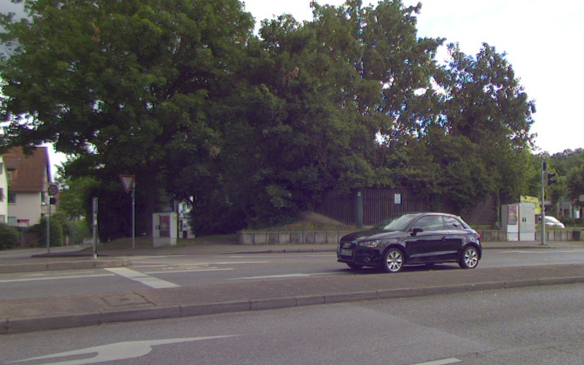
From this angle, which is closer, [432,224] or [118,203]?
[432,224]

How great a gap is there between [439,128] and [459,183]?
312 cm

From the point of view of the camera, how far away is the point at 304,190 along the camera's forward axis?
25271 millimetres

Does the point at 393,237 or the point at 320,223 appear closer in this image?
the point at 393,237

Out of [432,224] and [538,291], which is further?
[432,224]

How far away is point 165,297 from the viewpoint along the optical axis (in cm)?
748

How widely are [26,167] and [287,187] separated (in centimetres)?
5682

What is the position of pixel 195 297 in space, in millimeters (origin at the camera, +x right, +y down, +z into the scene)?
(-1338, 1544, 7559)

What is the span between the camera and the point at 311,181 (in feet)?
79.6

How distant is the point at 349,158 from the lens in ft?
78.7

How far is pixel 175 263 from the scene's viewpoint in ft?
43.1

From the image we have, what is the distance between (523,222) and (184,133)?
16.8 meters

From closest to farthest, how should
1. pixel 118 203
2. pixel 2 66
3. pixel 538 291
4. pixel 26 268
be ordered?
pixel 538 291, pixel 26 268, pixel 2 66, pixel 118 203

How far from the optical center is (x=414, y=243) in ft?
41.5

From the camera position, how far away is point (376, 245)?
505 inches

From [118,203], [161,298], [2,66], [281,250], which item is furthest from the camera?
[118,203]

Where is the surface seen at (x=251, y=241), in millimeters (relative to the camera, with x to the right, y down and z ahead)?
(-1555, 2242, 21256)

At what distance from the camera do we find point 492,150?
1069 inches

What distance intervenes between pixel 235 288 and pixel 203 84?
15957 millimetres

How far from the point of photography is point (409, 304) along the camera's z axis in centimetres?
784

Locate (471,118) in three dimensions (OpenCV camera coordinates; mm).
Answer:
(10008, -3439, 29684)

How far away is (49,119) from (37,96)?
92 cm

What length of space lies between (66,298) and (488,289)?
6794mm
